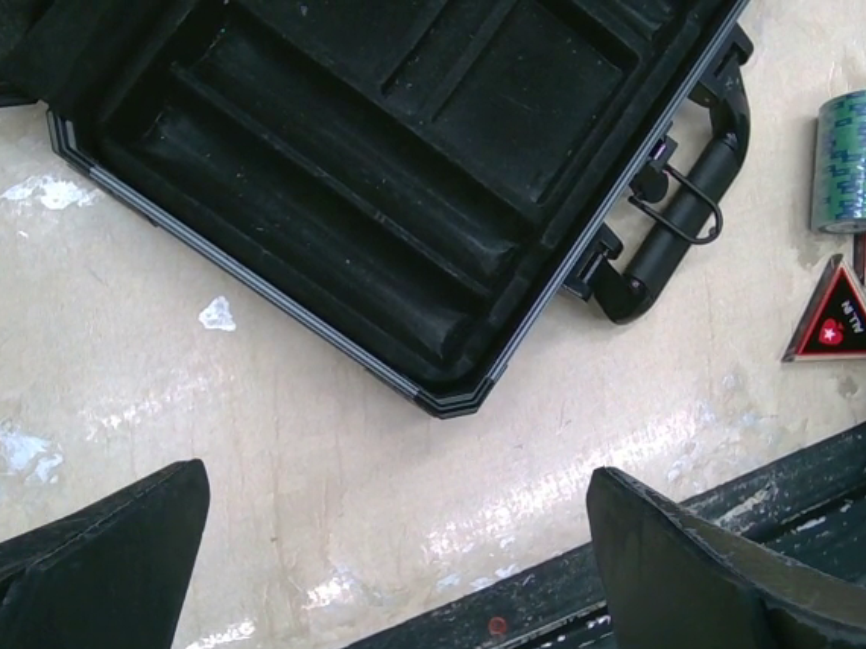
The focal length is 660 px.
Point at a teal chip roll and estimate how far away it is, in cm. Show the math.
Location: (862, 117)
Endpoints: (853, 233), (862, 90)
Size in the image = sqrt((862 - 853)**2 + (233 - 90)**2) = 143 px
True size ~ 7.3 cm
Depth = focal length * true size / size in the image = 660 * 7.3 / 143 = 33.7 cm
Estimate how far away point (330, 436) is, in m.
0.330
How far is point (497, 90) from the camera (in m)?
0.331
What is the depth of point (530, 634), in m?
0.351
